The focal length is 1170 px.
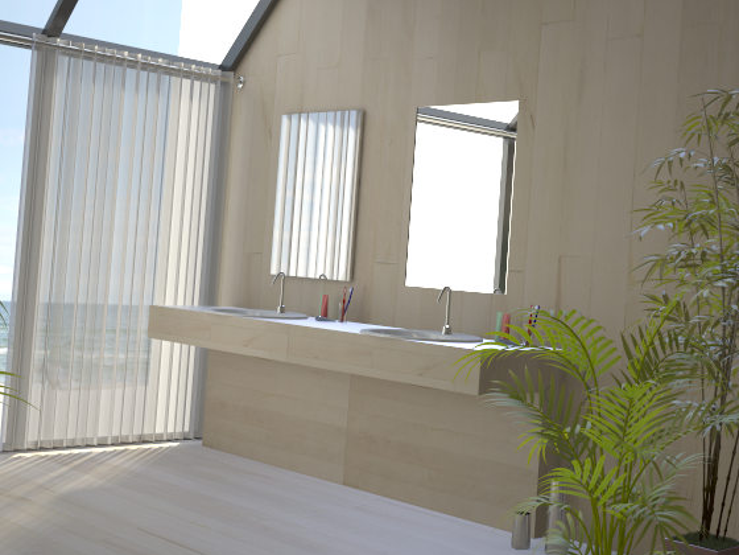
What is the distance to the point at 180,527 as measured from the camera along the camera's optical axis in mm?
4671

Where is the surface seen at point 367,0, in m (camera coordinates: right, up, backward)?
(-0.01, 1.42, -5.94)

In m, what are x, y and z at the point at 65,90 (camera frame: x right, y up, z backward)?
(-1.54, 0.95, -6.00)

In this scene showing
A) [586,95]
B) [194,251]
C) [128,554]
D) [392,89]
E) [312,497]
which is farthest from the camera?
[194,251]

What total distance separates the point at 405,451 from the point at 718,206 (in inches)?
87.7

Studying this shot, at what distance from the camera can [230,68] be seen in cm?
674

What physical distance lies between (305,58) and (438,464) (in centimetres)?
236

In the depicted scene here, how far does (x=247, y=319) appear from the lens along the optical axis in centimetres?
568

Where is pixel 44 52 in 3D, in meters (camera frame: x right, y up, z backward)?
(-1.62, 1.13, -5.91)

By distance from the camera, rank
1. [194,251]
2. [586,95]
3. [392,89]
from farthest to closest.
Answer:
1. [194,251]
2. [392,89]
3. [586,95]

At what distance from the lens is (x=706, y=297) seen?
3.36 metres

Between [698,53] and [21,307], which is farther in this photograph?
[21,307]

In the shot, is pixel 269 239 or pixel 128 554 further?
pixel 269 239

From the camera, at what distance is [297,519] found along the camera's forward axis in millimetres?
4922

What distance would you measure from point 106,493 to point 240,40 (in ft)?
8.97

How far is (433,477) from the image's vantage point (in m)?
5.26

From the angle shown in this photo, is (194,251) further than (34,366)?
Yes

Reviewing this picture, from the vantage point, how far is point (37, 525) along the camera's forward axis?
4590mm

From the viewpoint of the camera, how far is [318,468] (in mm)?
5854

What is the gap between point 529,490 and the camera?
4.84 m

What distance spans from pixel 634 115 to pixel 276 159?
2.37 m

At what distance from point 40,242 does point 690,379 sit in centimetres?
366

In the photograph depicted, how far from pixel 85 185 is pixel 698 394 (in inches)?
131
